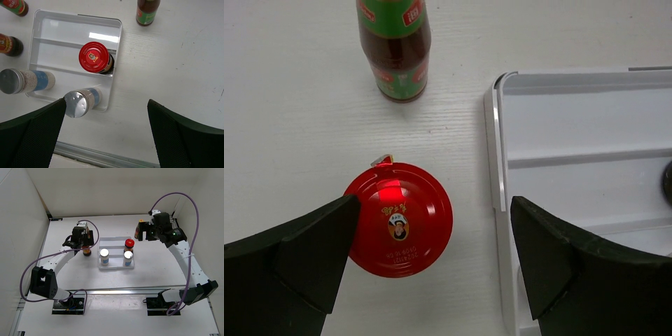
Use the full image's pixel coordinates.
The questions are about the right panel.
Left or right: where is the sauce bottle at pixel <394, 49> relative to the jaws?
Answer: Left.
